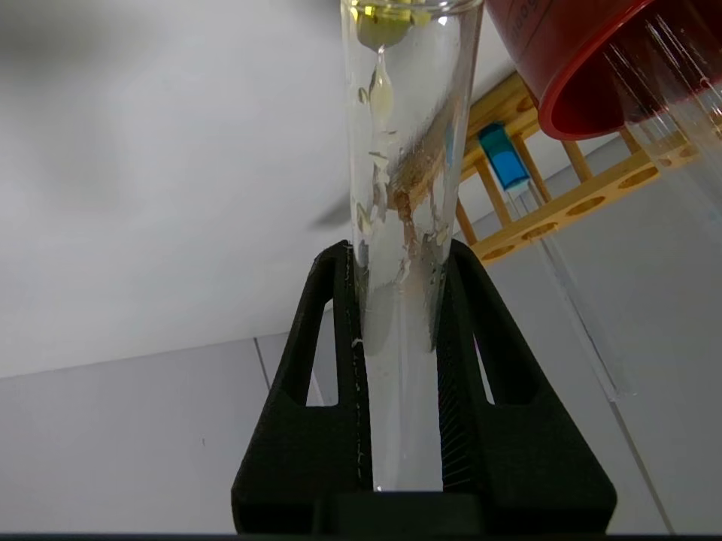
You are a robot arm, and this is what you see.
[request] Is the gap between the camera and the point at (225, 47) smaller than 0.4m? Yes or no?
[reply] Yes
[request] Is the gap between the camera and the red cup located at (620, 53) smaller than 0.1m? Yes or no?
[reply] No
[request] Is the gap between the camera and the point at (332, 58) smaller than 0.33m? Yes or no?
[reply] Yes
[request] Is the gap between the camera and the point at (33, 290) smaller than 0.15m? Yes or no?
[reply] No
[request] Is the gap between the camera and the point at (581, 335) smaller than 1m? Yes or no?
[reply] Yes
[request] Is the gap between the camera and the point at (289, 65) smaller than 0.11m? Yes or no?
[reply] No
